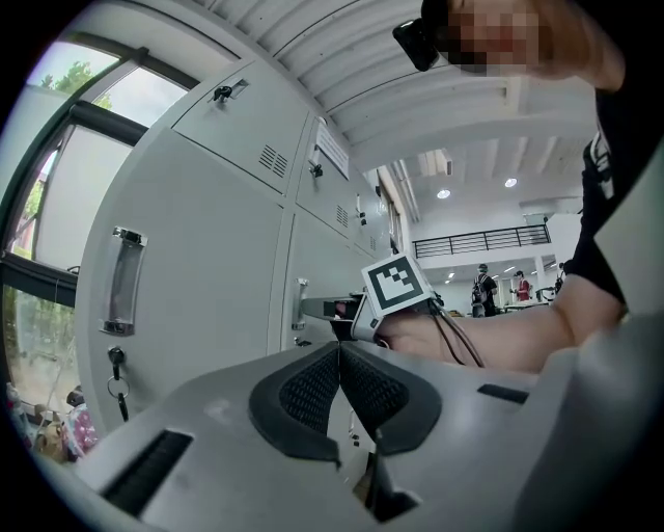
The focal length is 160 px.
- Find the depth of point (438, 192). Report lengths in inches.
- 187 inches from the camera.
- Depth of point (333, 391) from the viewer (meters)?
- Roughly 0.09 meters.
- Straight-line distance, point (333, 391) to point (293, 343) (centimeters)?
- It's about 24 centimeters.
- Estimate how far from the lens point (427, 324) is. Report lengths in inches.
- It's 7 inches away.
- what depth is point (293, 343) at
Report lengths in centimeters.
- 30 centimeters from the camera.
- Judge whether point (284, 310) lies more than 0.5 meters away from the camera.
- nope
